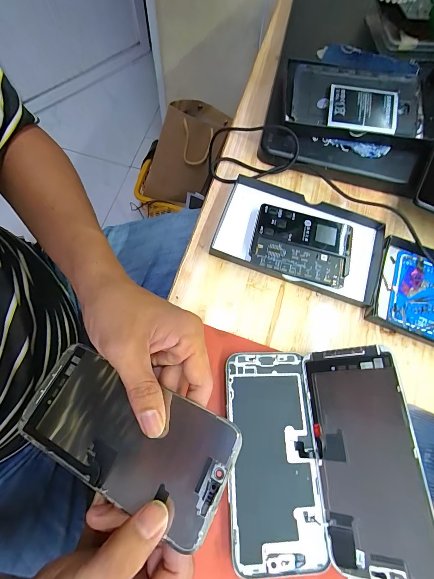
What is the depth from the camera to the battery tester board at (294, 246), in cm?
31.1
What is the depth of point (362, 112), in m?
0.325
